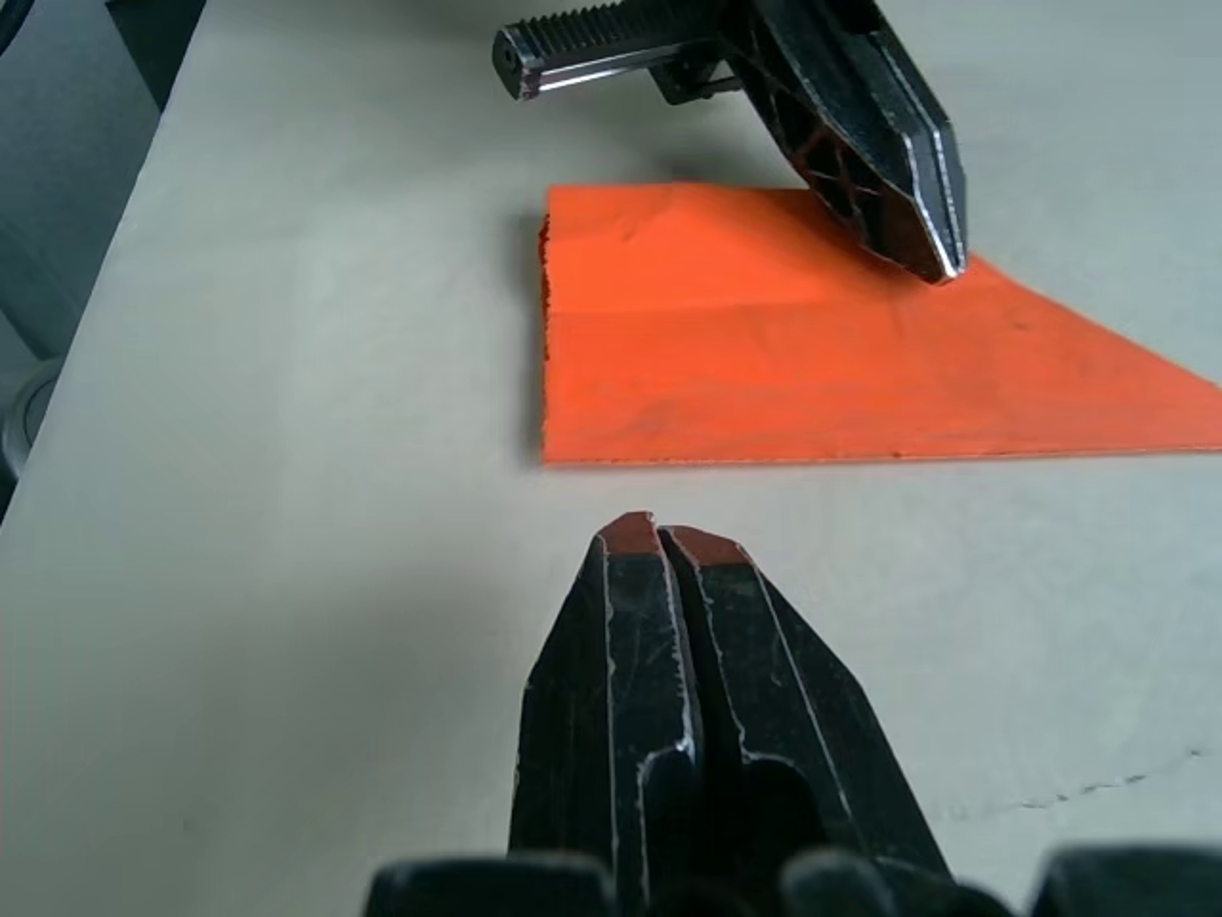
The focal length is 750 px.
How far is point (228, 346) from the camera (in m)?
0.15
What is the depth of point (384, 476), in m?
0.14
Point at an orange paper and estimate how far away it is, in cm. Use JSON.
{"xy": [722, 329], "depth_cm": 15.2}
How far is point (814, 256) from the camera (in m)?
0.16
